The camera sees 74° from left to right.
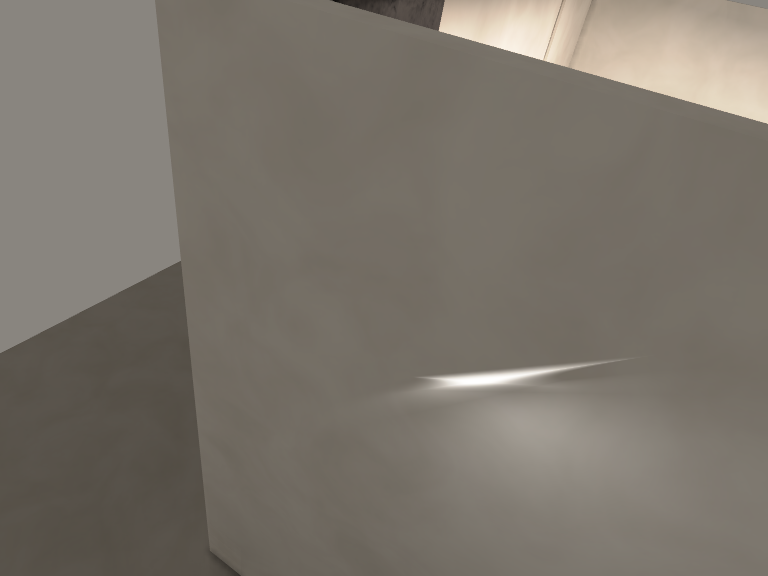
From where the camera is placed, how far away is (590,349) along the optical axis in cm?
100.1

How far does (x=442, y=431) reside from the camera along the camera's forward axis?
4.376 ft

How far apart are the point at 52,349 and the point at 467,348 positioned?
140.84 inches

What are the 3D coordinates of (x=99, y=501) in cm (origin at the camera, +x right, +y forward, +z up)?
(-159.1, 284.1, -119.4)

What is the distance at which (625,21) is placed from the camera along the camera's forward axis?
4.58 metres

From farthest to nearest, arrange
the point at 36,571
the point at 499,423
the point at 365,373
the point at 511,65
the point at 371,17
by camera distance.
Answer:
the point at 36,571 > the point at 365,373 > the point at 499,423 > the point at 371,17 > the point at 511,65

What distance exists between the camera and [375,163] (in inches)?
41.78

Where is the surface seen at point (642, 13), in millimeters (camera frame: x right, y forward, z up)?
(2283, 4488, 2425)

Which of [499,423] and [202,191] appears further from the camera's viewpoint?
[202,191]

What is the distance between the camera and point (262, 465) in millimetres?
1954

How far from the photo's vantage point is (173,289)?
4.35 meters

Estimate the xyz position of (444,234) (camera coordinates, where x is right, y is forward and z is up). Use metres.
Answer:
(0.125, 1.053, 0.111)

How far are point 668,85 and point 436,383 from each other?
466.1cm

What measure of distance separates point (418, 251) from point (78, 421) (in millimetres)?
3054

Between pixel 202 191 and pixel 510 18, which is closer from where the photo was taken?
pixel 202 191

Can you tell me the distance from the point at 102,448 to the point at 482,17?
10.803 ft

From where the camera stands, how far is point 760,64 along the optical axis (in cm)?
423.7

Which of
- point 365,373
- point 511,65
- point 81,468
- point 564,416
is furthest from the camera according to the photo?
point 81,468

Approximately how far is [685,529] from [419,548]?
84.3cm

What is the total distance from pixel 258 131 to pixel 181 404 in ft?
9.02

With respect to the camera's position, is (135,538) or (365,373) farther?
(135,538)

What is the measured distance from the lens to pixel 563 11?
3958 millimetres

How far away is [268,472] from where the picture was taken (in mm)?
1955
